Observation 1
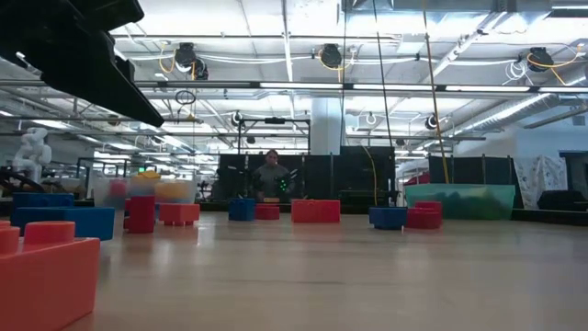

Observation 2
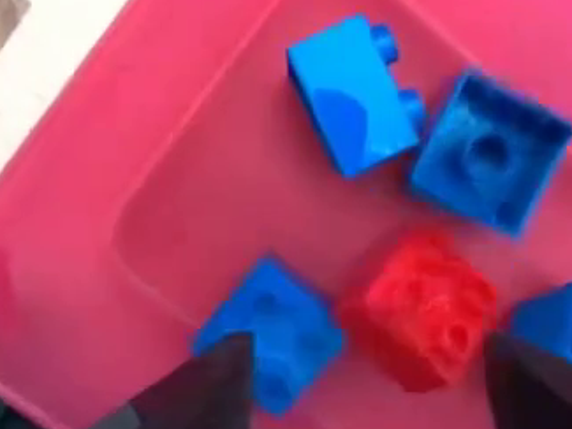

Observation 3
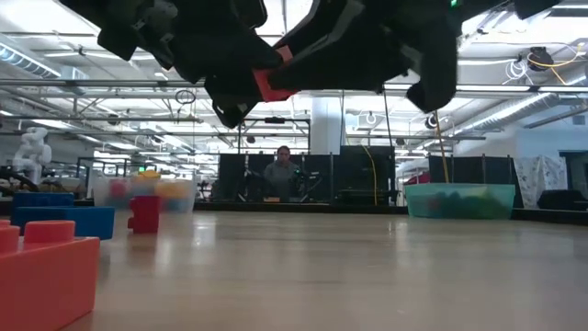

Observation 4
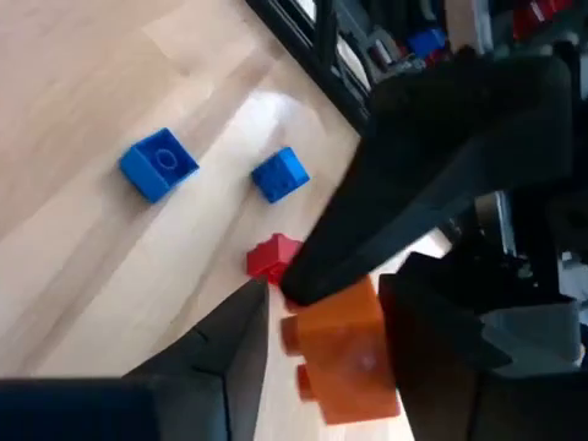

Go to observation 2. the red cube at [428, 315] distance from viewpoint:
14.2 cm
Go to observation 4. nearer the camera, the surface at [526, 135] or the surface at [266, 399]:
the surface at [526, 135]
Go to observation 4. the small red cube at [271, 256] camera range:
25.8 cm
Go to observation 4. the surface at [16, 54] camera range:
20.7 cm
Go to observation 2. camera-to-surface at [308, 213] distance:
16.4 cm
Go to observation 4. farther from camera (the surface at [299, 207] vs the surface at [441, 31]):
the surface at [299, 207]
